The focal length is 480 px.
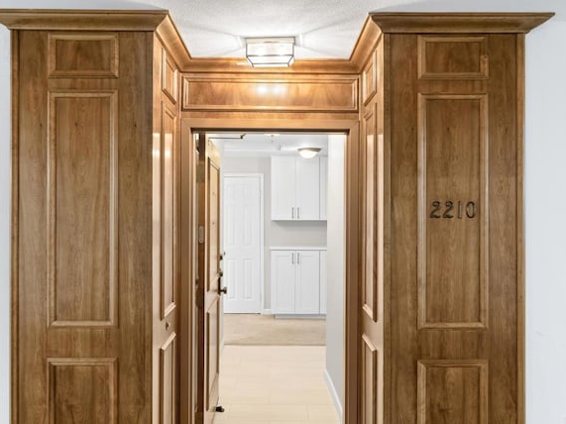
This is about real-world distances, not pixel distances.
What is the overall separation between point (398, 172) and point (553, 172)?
0.80m

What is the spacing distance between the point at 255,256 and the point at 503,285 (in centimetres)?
537

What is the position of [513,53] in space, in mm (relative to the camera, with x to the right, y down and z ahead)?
(1132, -780, 2358)

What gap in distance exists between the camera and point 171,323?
2.71m

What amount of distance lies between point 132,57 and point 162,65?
0.64 feet

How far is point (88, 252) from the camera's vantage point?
2254 mm

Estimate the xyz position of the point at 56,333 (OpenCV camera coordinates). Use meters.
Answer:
(-1.08, 0.58, 2.24)

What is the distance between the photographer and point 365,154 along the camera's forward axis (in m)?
2.80

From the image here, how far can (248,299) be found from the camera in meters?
7.49

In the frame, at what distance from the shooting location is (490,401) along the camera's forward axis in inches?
91.9

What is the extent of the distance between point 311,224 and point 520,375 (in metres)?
5.20

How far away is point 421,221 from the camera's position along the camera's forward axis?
2.33 m

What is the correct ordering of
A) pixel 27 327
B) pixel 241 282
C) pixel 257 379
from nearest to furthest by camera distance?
pixel 27 327 → pixel 257 379 → pixel 241 282

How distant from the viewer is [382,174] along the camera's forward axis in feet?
7.72

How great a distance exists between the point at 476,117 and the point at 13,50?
225 cm

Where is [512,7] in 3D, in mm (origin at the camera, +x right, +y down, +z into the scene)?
(1068, -952, 2235)

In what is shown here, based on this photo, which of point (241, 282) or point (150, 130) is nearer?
point (150, 130)

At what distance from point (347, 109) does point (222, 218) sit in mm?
4746

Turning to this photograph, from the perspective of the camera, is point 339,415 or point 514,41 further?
point 339,415

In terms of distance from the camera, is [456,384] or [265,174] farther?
[265,174]

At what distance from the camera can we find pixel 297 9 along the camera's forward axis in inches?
86.1

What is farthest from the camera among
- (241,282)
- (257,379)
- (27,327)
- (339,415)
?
(241,282)

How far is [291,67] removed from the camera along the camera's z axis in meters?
2.85
